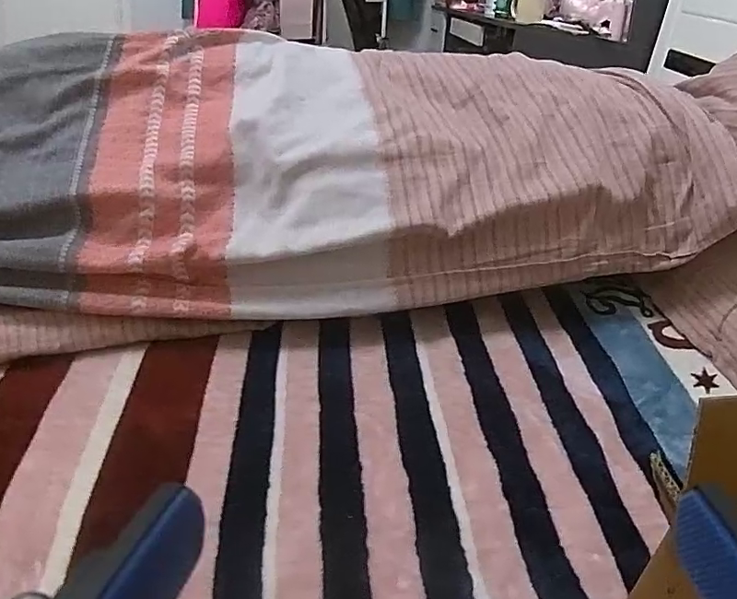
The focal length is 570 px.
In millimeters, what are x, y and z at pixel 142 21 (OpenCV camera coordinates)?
(-1252, -1483, 2608)

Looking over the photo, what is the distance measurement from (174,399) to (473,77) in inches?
19.59

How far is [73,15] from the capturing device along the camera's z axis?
2.536 meters

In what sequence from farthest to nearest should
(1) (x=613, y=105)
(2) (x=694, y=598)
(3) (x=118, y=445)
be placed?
(1) (x=613, y=105), (3) (x=118, y=445), (2) (x=694, y=598)

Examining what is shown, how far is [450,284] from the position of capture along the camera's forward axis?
22.58 inches

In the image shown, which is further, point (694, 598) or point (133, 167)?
point (133, 167)

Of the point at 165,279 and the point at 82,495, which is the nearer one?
the point at 82,495

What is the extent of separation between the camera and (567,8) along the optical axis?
145.4 cm

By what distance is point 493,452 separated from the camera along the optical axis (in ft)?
1.459

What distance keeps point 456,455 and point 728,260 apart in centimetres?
44.4

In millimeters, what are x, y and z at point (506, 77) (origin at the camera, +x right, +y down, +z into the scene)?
(162, -273, 639)

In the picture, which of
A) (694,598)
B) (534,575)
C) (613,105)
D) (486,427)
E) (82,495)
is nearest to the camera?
(694,598)

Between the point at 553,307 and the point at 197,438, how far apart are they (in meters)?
0.429

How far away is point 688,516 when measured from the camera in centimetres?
9.5

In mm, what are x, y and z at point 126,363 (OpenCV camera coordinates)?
(-241, 60, 521)

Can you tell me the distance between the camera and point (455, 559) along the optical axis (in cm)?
35.3

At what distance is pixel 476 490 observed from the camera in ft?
1.339

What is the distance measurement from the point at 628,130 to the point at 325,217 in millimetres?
351

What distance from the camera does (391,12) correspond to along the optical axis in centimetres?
256.7

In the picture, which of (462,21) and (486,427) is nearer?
(486,427)

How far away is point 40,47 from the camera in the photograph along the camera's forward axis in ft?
1.843

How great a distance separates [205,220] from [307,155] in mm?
122

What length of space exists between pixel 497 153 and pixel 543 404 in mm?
270
